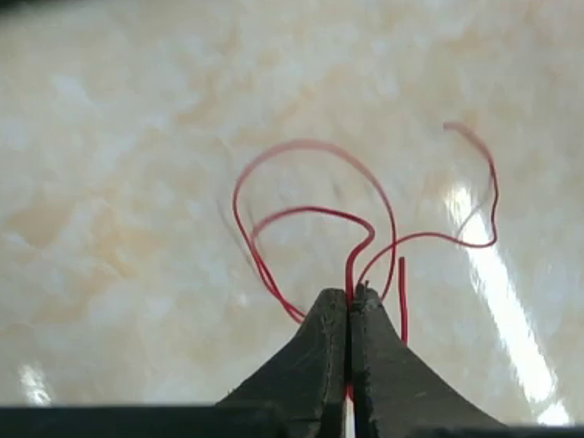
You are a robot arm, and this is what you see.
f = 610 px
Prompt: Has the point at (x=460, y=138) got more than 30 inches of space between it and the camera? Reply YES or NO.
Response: NO

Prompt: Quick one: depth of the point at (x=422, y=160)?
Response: 14.4 inches

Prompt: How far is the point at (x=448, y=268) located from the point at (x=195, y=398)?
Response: 6.5 inches

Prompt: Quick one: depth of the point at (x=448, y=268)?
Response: 14.2 inches

